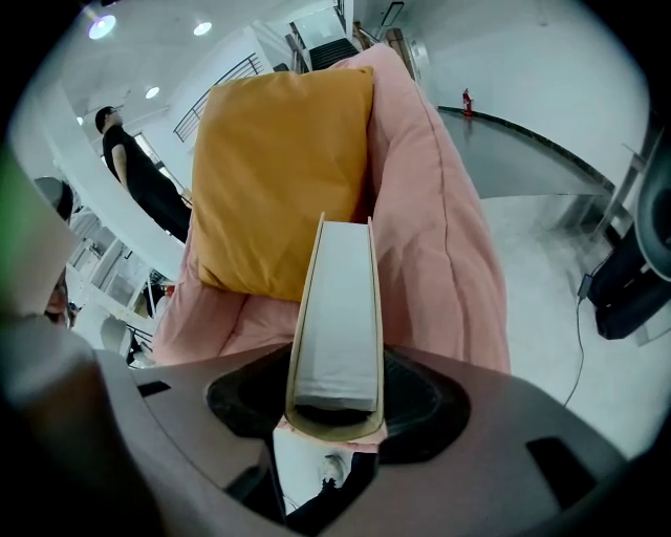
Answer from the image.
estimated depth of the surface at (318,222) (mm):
265
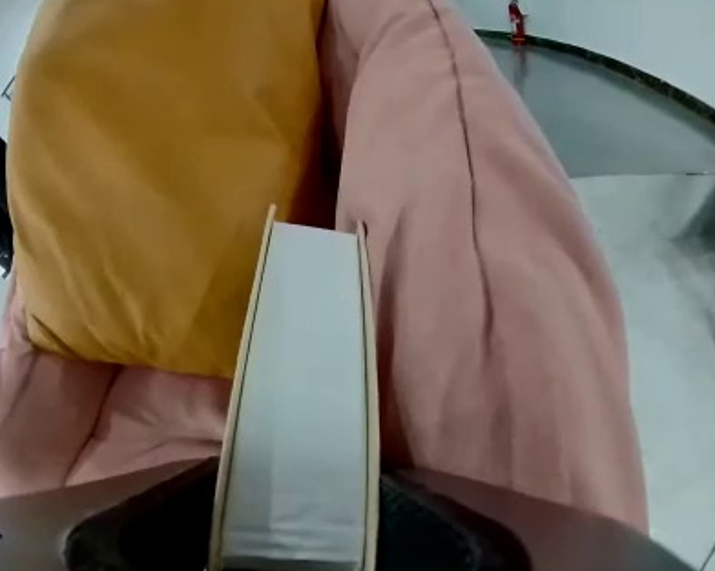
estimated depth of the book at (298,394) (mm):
87
